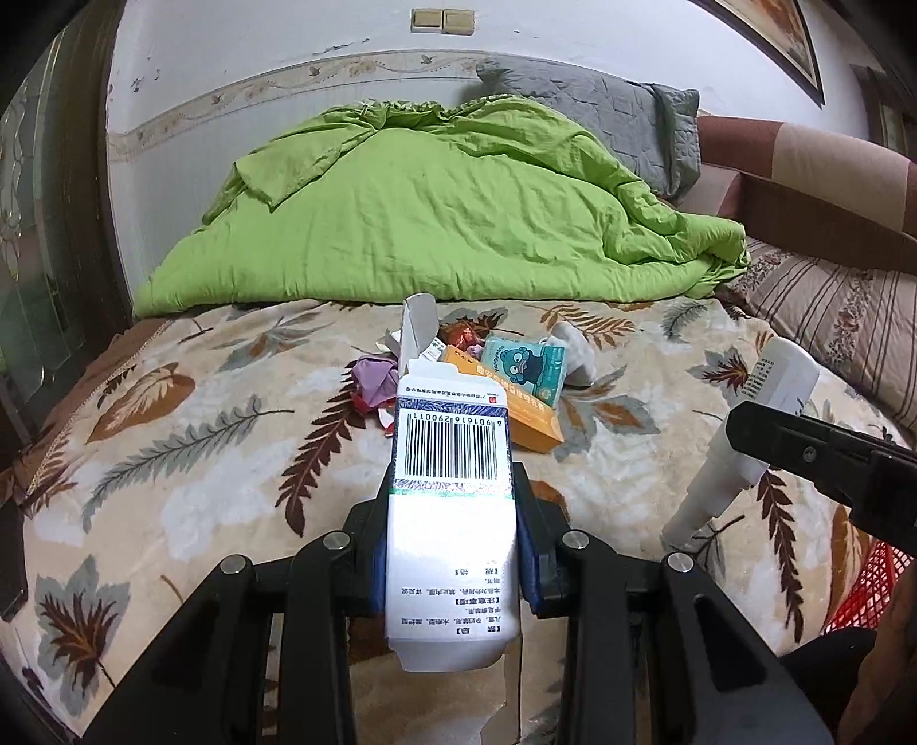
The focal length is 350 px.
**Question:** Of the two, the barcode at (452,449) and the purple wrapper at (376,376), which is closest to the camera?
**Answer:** The barcode

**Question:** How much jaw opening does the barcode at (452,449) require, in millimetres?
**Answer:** 17 mm

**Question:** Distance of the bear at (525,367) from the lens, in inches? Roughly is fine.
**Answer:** 12 in

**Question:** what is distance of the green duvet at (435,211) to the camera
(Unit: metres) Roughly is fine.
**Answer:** 0.56 m

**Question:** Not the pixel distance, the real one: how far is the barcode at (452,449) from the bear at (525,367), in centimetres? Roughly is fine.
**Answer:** 21 cm

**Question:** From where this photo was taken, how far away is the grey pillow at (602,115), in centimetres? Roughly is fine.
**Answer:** 66 cm

